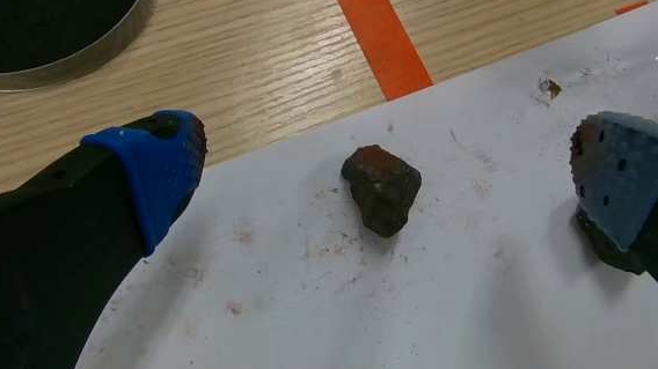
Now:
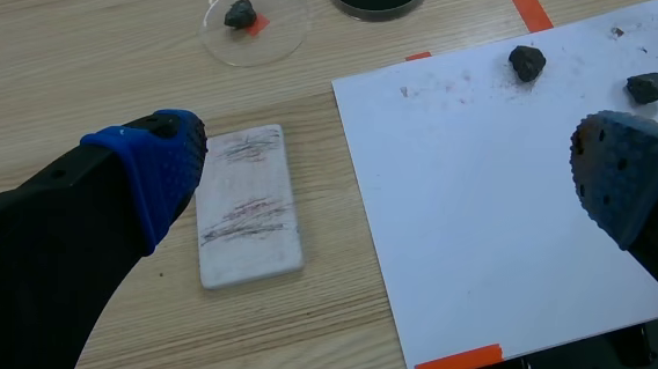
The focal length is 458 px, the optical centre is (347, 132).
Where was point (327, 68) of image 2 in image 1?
out of view
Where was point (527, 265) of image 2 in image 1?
out of view
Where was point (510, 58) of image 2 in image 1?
[344, 173]
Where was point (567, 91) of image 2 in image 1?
[466, 245]
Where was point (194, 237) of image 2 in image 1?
out of view
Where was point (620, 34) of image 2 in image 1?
[555, 92]
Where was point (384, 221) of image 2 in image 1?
out of view
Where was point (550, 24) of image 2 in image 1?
[426, 78]
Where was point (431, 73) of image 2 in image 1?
hidden
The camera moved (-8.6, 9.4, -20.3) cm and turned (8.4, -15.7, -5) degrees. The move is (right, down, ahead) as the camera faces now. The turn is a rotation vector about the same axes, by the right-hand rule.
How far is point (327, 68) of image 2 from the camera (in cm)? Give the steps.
Same point in image 1: out of view, so can't triangulate
Estimated depth ≈ 35.6 cm
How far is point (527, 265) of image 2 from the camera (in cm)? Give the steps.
Same point in image 1: out of view, so can't triangulate
Estimated depth ≈ 27.6 cm
